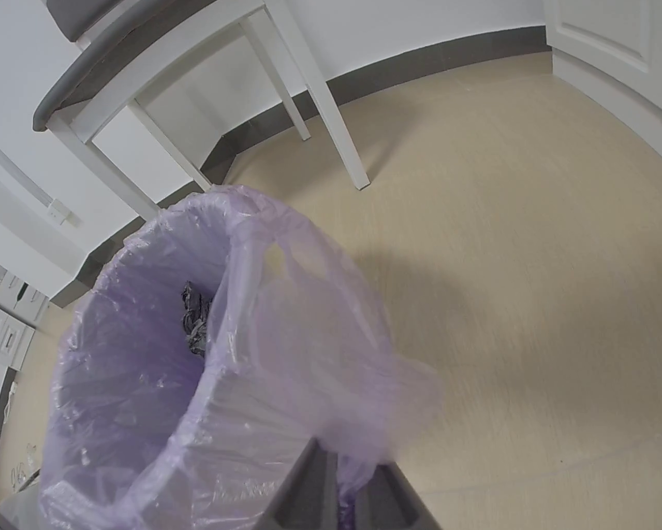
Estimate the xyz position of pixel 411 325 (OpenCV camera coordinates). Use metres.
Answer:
(0.100, 0.073, 0.316)

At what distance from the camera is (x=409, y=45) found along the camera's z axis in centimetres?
67.7

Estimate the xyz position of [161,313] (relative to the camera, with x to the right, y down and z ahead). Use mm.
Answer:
(-155, 42, 218)

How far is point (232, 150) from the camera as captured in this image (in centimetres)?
95.7

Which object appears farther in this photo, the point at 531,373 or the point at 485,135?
the point at 485,135

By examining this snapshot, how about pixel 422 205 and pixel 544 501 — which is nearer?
pixel 544 501

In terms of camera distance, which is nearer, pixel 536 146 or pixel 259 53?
pixel 536 146

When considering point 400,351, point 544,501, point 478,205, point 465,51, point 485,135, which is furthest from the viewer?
point 465,51

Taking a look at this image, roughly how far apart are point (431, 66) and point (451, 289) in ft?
2.606

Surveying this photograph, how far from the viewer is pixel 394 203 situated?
454 mm

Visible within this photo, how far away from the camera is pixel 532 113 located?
1.474 ft

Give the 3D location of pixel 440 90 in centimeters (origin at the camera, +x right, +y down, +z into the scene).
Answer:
(29.8, -49.1, 64.7)

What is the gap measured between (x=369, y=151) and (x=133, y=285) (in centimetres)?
54.0

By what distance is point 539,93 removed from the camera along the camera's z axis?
1.584ft

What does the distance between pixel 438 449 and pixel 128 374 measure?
11.79 inches

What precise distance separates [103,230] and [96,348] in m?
1.057

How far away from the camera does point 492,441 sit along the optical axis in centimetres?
20.4

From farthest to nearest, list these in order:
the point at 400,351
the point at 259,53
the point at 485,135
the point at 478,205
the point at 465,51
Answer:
the point at 465,51 > the point at 259,53 > the point at 485,135 > the point at 478,205 > the point at 400,351

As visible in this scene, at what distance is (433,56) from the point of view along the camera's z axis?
69.3cm

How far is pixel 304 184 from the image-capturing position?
61.8 cm

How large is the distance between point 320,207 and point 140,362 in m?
0.421

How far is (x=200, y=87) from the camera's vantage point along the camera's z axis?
0.772 meters

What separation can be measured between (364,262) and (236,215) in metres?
0.295
